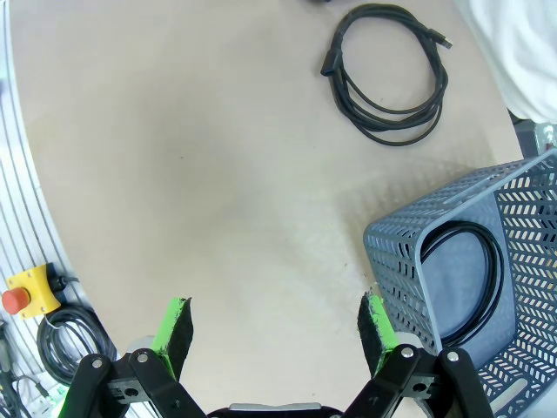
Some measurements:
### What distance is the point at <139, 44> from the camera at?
About 29.0 centimeters

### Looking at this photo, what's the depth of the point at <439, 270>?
About 34.2 centimeters

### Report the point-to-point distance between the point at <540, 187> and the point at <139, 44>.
About 47.8 centimeters

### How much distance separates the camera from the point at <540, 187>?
About 26.8 centimeters

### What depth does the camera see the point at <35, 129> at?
About 27.9 centimeters

